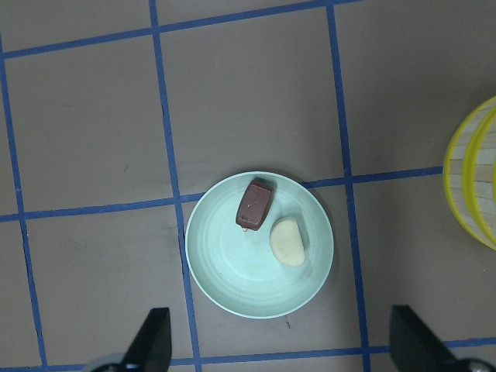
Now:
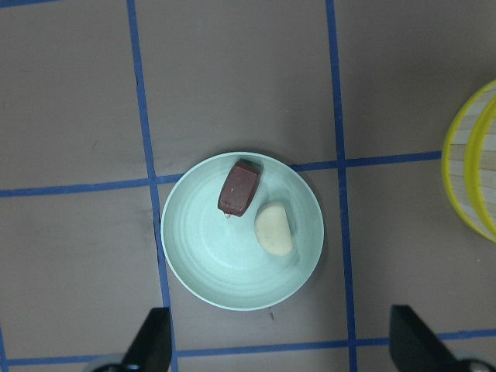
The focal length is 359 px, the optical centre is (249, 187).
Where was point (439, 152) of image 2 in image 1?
[440, 167]
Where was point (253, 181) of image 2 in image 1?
[268, 198]
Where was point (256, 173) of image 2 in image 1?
[270, 191]
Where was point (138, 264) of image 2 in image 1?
[164, 276]
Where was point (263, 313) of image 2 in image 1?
[280, 321]
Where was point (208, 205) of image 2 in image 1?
[227, 221]
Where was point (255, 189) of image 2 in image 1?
[269, 205]
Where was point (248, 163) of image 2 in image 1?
[262, 182]
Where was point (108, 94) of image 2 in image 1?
[137, 123]
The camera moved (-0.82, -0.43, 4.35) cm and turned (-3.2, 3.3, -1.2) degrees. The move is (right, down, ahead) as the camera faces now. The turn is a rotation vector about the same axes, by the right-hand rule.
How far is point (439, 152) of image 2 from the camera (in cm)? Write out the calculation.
Same point in image 1: (440, 167)
Lens distortion: small
With the camera's turn undone = (440, 167) rotated by (3.2, -3.3, 1.2) degrees = (416, 151)
Shift in x = 416 − 439 = -23 px
Pixels from centre = 416 − 249 = 167 px
Depth = (focal length × move right − pixels from centre × move ahead) / shift = (359 × (-0.82) − 167 × 4.35) / (-23) = (-294.38 − 726.45) / (-23) = -1020.83 / (-23) = 44.4 cm
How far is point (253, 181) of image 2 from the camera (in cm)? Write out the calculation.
Same point in image 1: (268, 198)
Lens distortion: small
With the camera's turn undone = (268, 198) rotated by (3.2, -3.3, 1.2) degrees = (247, 178)
Shift in x = 247 − 253 = -6 px, too small to triangulate
Estimated depth ≈ 40.9 cm
